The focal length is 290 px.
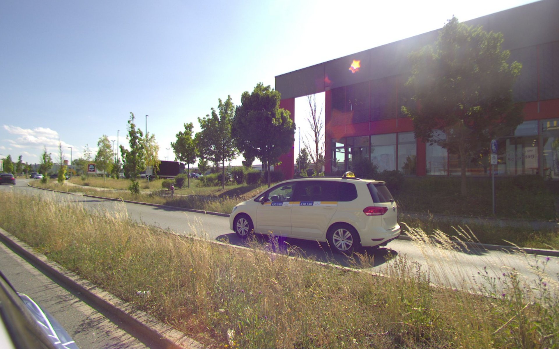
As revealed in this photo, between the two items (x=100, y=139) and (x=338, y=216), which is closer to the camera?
(x=338, y=216)

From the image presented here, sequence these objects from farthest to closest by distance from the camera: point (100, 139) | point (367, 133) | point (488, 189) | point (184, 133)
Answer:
point (100, 139)
point (184, 133)
point (367, 133)
point (488, 189)

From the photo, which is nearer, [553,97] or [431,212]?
[431,212]

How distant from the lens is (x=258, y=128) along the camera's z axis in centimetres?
2014

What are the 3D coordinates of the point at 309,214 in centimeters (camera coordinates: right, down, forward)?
(76, 88, 640)

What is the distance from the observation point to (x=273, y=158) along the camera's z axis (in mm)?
22249

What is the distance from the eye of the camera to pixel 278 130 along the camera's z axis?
2090 centimetres

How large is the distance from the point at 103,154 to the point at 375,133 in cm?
3773

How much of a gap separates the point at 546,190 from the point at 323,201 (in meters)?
14.9

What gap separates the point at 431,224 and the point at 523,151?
58.9 ft

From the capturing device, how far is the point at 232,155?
25.2 meters

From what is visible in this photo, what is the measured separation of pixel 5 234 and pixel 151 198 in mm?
12232

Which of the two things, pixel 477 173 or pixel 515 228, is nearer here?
pixel 515 228

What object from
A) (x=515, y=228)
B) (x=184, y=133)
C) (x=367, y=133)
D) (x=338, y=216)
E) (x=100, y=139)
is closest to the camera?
(x=338, y=216)

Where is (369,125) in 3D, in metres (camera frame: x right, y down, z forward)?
(7.97, -3.91, 24.44)

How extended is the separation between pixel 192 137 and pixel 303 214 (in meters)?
24.8

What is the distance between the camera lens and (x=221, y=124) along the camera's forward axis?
24407 mm

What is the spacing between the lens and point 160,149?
3559 cm

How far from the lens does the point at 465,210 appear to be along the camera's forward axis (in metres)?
13.2

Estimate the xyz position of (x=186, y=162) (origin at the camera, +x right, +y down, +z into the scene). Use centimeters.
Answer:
(-876, -109, 2861)

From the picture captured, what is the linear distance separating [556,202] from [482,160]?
451 inches

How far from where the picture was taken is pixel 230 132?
956 inches

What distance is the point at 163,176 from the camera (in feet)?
152
